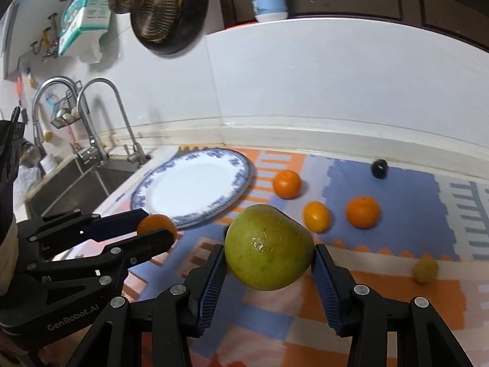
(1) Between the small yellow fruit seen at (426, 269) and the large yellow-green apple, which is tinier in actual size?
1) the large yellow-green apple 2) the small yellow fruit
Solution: 2)
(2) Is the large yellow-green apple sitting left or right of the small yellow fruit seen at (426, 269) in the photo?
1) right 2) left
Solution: 2)
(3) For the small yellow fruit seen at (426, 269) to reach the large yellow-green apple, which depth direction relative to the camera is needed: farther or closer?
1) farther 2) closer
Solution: 2)
